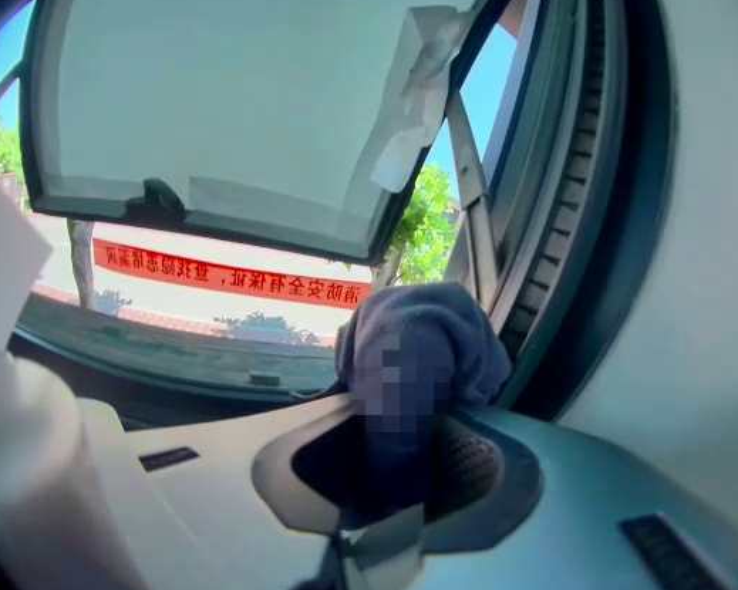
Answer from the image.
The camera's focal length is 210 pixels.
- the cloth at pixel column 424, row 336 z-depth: 8.0cm
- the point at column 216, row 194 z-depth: 29.5cm
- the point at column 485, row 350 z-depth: 8.5cm
